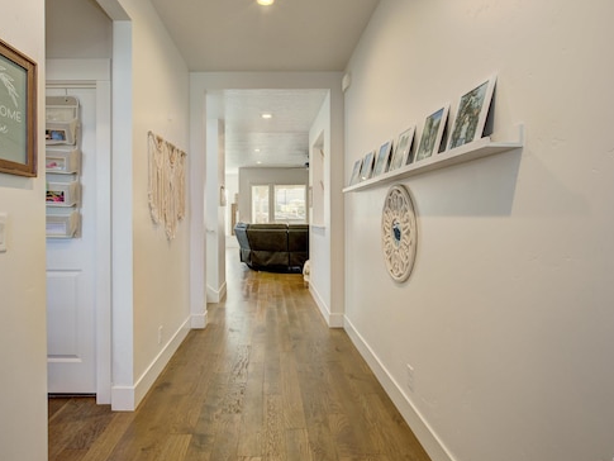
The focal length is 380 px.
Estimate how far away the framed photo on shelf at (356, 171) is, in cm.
318.4
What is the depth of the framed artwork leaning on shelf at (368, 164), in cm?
280.8
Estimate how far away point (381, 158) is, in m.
2.42
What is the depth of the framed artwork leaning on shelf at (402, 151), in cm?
206.2
